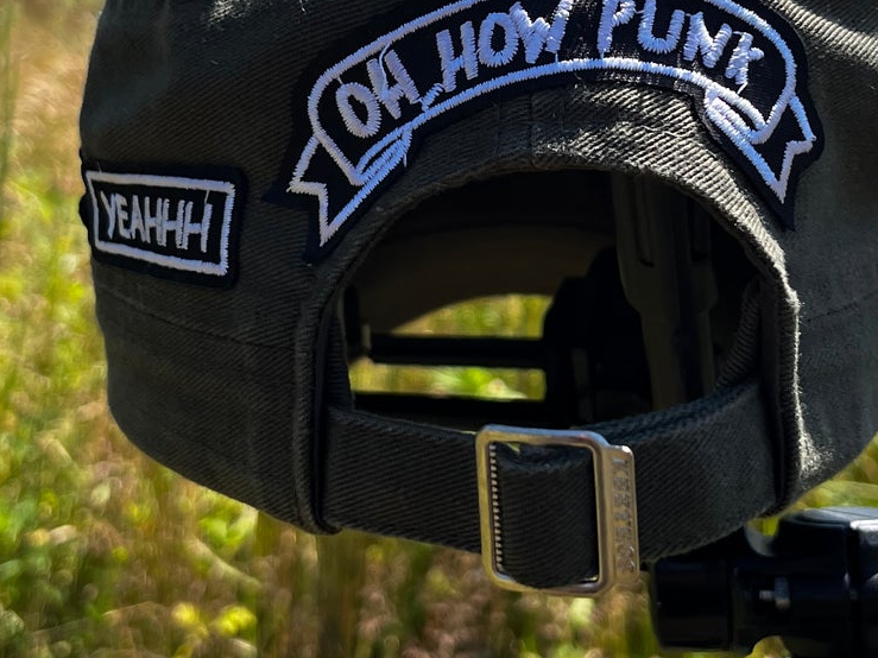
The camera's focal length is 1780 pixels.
Checking: how far is the cap crown from my camera right now? (Unit: centimeters) Return JSON.
Answer:
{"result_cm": 34}
Where along the depth axis is the metal strap buckle, counting from the camera? (Unit: centimeters) Return JSON.
Answer:
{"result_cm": 33}
What's the camera depth reading for the tripod mounting plate? (Unit: centimeters) Return JSON.
Answer:
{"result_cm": 38}
Need depth of the adjustable cap strap from the camera. (Unit: centimeters) Return JSON.
Answer:
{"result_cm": 33}
Compute the depth of the point at <829, 29> in camera coordinates. (Unit: centimeters) Return JSON.
Answer:
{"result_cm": 37}
Quick sanity check: the point at <554, 478> more than 70 cm out from the camera? Return JSON.
Answer:
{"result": false}
How far are the metal strap buckle at pixel <602, 507> and the tripod mounting plate at pixel <845, 589> from each other? (Unit: centimeters) Return JSON.
Answer:
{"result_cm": 8}
Is the camera more than 80 cm away from the point at <807, 11>? Return JSON.
Answer:
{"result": false}
